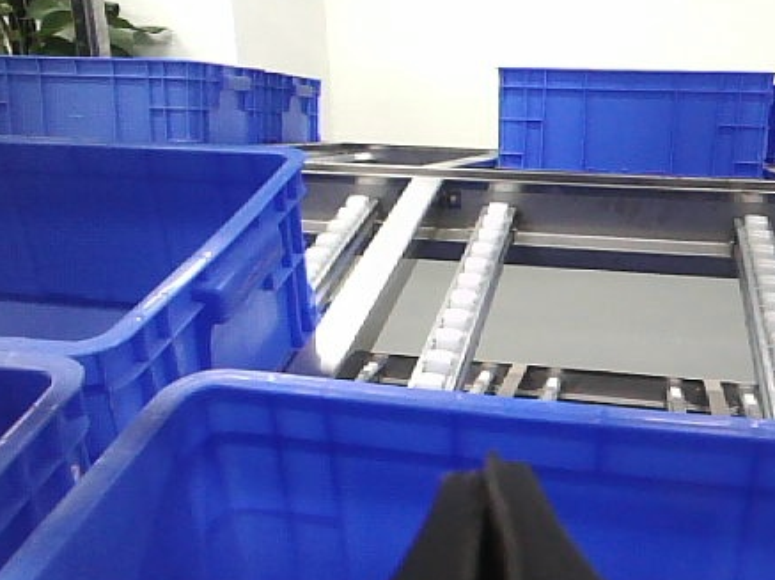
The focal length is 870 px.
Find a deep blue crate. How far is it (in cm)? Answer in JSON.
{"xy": [662, 121], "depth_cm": 142.0}
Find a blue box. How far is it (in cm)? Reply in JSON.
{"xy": [146, 263], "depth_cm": 81.3}
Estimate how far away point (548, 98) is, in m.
1.438
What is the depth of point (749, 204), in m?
1.048
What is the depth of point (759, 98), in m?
1.387
